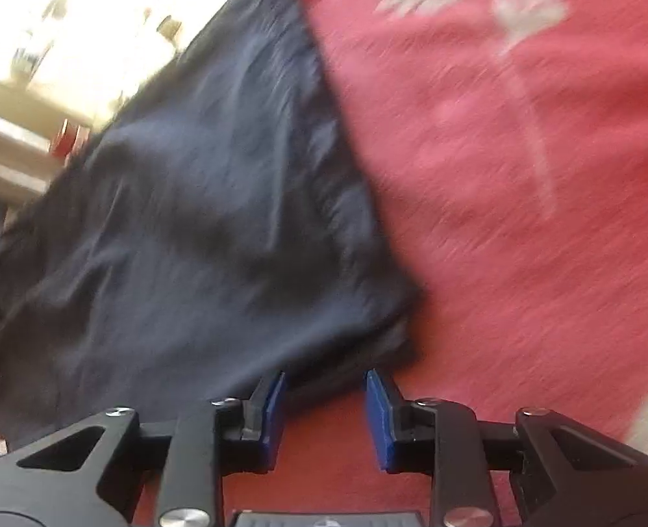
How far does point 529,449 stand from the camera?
7.8 cm

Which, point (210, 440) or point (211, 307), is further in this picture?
point (211, 307)

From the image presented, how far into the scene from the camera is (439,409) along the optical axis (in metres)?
0.098

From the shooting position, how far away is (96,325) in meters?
0.296

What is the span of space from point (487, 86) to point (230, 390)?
6.31 inches

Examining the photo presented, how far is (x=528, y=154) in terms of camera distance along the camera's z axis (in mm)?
152

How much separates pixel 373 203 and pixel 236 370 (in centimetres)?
9.0

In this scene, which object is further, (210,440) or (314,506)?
(314,506)

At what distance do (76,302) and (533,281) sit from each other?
0.304m

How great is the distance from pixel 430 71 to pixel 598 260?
107 millimetres

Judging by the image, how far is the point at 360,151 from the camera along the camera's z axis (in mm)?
202

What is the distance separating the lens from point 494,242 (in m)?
0.154

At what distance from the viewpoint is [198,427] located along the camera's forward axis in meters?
0.084

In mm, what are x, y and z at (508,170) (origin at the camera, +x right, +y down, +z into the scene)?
(63, -32, 156)

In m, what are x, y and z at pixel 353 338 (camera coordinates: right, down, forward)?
(0.011, 0.027, 0.173)

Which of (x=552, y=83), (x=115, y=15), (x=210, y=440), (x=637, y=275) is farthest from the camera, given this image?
(x=115, y=15)

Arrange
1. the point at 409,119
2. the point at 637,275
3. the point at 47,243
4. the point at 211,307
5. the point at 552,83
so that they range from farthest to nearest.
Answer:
the point at 47,243 > the point at 211,307 > the point at 409,119 > the point at 552,83 > the point at 637,275

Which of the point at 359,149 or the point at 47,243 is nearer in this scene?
the point at 359,149

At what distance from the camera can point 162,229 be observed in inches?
11.14

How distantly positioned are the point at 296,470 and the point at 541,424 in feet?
0.397

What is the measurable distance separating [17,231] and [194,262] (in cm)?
29.2

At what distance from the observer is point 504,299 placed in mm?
148

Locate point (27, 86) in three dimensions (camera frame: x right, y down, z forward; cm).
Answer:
(-116.1, -69.3, 155.1)
